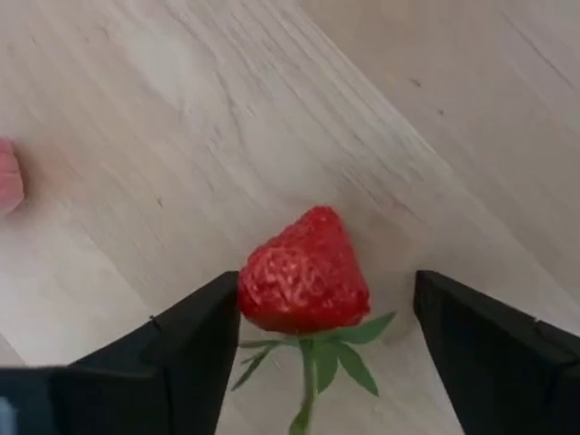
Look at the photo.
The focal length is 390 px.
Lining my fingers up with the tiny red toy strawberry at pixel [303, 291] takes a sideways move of 0.8 centimeters left.
